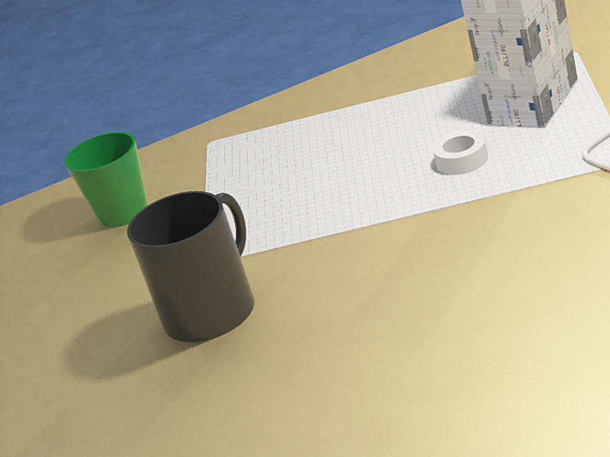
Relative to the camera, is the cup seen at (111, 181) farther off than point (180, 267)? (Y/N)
Y
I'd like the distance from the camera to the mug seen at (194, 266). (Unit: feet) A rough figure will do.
Roughly 4 ft.
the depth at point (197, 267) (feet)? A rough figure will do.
The camera is 4 ft from point (197, 267).
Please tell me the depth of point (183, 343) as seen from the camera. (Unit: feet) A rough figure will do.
About 4 ft from the camera.
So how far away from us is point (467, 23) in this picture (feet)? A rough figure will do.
Roughly 4 ft.
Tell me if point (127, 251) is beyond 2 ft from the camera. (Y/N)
Y
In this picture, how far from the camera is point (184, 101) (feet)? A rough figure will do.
Point (184, 101) sits about 11 ft away.
